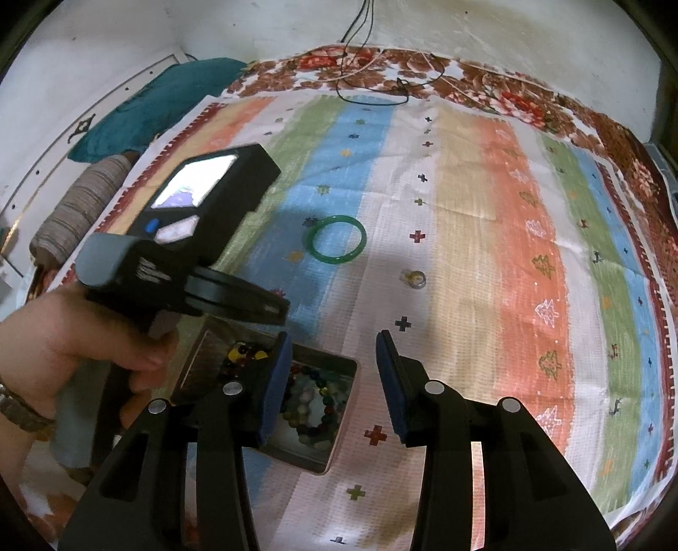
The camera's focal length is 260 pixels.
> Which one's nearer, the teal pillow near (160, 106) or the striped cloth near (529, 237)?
The striped cloth
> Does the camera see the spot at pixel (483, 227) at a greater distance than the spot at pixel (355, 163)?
Nope
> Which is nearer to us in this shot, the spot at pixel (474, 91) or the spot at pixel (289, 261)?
The spot at pixel (289, 261)
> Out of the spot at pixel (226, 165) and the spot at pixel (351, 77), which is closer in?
The spot at pixel (226, 165)
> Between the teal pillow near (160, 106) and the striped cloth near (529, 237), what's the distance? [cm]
99.1 cm
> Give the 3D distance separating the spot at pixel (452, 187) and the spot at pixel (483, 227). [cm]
8.3 cm
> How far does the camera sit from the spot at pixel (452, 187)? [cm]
35.5 cm
